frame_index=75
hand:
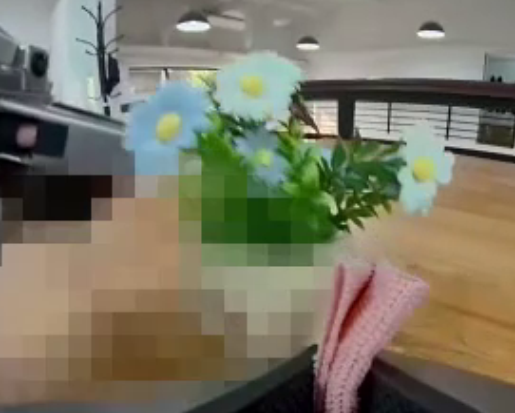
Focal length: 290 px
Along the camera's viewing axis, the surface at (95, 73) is 206.5 centimeters out.
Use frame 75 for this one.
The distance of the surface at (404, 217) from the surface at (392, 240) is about 6.3 centimeters.
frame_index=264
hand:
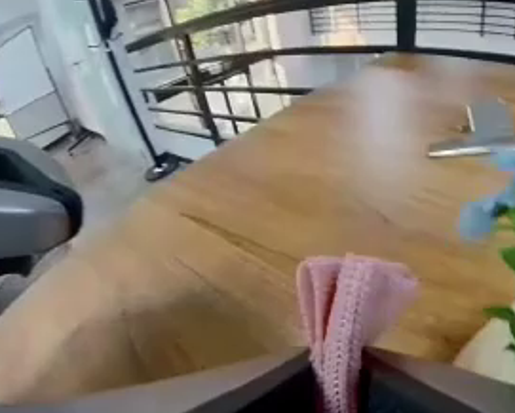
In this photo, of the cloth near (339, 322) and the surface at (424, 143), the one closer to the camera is the cloth near (339, 322).
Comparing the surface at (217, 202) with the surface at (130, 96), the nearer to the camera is the surface at (217, 202).
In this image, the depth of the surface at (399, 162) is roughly 28.7 centimeters.
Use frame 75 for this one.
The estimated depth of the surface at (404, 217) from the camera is 34.6 centimeters.
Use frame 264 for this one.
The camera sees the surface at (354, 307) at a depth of 7.3 centimeters.
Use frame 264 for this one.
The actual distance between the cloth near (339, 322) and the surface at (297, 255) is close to 15.7 centimeters.
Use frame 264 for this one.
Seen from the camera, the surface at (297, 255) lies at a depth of 23.1 centimeters.
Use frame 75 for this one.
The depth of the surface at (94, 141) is 15.7 centimeters.
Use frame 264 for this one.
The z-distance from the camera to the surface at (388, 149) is 31.3 centimeters.
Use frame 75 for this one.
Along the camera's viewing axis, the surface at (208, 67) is 566.3 centimeters out.
